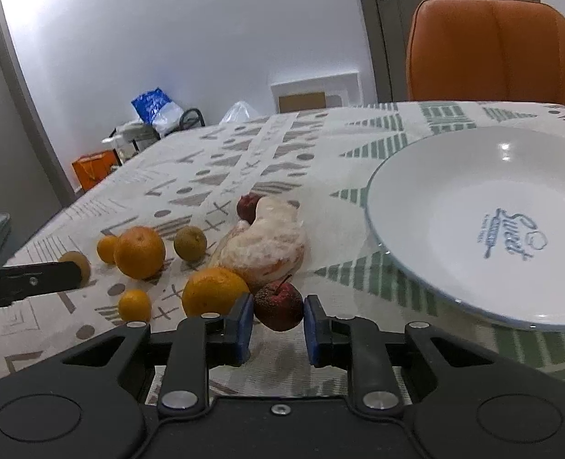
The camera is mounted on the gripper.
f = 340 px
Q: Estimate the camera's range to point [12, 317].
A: About 24.5 centimetres from the camera.
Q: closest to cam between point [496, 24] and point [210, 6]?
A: It looks like point [496, 24] is nearer.
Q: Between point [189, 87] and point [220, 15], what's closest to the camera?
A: Point [220, 15].
